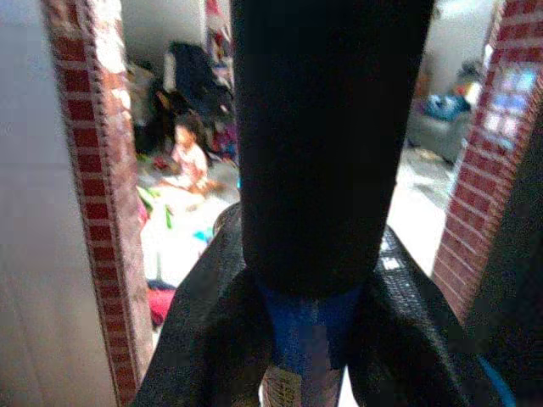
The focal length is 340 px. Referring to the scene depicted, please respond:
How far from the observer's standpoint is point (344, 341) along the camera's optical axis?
6.7 centimetres

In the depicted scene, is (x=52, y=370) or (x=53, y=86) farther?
(x=52, y=370)

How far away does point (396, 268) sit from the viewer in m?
0.064

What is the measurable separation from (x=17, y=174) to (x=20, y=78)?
0.574 feet

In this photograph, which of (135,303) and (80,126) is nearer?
(80,126)

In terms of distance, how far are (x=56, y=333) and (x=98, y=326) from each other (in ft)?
0.326

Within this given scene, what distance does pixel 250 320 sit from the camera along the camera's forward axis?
60mm

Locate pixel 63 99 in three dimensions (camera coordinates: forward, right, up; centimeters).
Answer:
(59.6, -36.5, 17.2)

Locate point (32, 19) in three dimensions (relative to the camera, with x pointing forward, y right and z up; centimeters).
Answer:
(55.3, -38.6, 28.7)

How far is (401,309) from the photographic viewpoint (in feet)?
0.191

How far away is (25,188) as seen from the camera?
0.649 meters

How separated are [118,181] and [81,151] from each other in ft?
0.287

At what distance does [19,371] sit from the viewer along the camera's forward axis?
81.6cm

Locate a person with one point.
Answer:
(187, 156)

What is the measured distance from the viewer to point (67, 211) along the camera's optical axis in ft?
2.200

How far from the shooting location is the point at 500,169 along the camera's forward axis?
763 millimetres

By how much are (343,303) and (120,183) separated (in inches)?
28.41

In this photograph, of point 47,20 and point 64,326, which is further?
point 64,326
